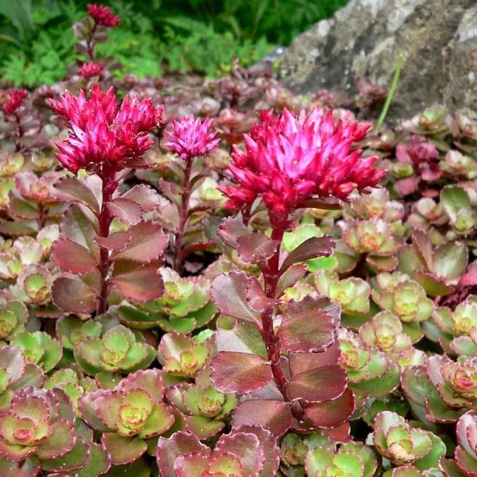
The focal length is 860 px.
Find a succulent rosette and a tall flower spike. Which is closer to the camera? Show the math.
Succulent rosette: at (128, 414), depth ≈ 30.4 cm
Tall flower spike: at (299, 162), depth ≈ 26.0 cm
Compare the depths: 26.0 < 30.4
Closer: tall flower spike
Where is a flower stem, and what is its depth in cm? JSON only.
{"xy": [269, 317], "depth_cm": 28.3}
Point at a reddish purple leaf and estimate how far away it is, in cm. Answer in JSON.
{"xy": [309, 324], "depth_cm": 27.8}
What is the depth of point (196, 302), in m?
0.370
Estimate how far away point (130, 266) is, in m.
0.346
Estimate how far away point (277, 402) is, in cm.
30.0
